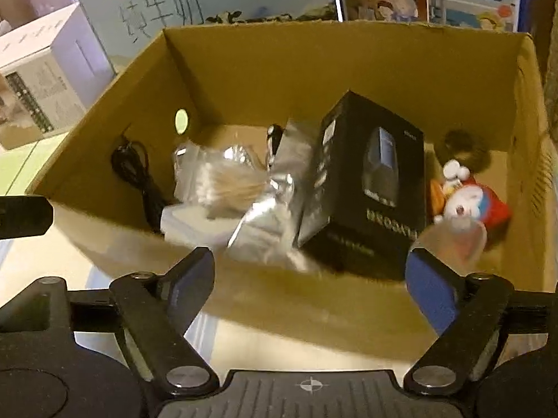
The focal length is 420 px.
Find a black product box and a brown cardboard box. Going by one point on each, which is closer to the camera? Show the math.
Black product box: pixel (366, 203), depth ≈ 28.0 cm
Brown cardboard box: pixel (238, 79), depth ≈ 40.5 cm
Comparison: 28.0 < 40.5
Closer to the camera: black product box
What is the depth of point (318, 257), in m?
0.283
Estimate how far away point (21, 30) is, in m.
0.508
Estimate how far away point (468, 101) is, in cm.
33.9
